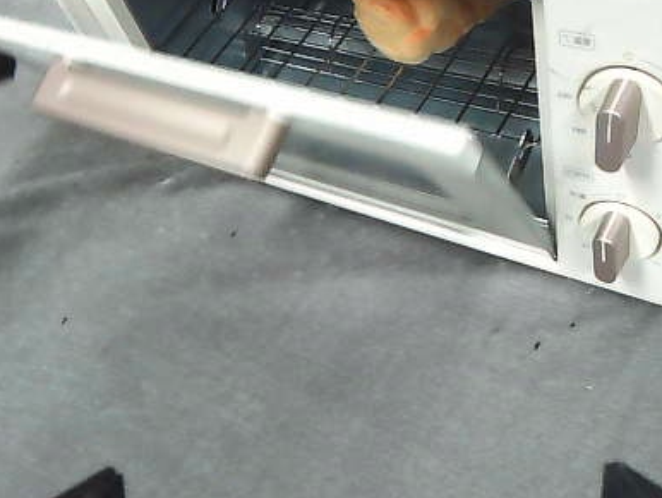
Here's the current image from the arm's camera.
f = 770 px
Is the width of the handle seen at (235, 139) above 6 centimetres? No
